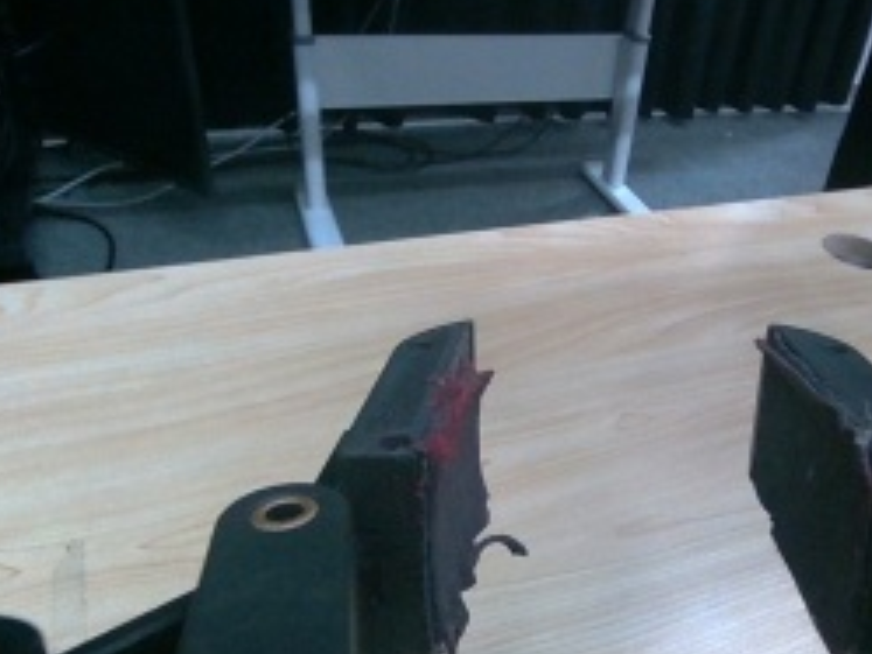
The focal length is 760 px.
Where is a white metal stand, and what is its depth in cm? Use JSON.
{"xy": [362, 71], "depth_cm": 154.9}
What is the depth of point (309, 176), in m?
1.596
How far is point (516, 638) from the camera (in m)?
0.252
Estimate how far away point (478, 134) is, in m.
2.168
